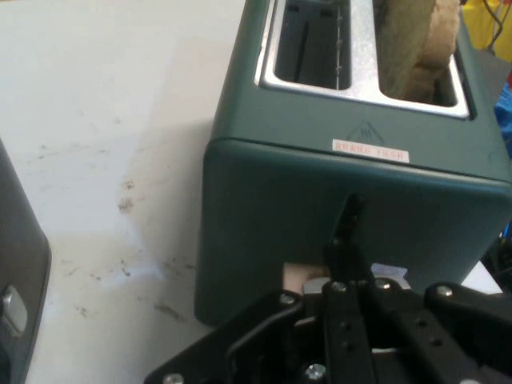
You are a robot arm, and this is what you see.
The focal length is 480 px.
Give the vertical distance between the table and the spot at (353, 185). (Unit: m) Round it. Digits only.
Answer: 0.15
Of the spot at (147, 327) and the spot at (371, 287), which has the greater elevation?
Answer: spot at (371, 287)
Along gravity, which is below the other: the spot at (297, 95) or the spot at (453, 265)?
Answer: spot at (453, 265)
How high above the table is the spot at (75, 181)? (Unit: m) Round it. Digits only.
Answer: 0.00
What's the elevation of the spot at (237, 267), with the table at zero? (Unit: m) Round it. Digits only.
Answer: 0.08
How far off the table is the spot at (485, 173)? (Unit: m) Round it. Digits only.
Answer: 0.16
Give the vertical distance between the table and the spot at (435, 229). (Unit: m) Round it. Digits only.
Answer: 0.13
